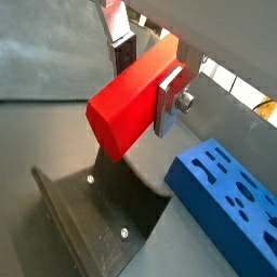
### depth from camera for the board at pixel (232, 200)
I need it in cm.
30.7 cm.

### Between point (23, 223) and point (28, 28), how much farther out is the latter? I need it in cm.
13.8 cm.

### Which has the larger depth value, point (64, 36) or the fixture at pixel (93, 217)?
Point (64, 36).

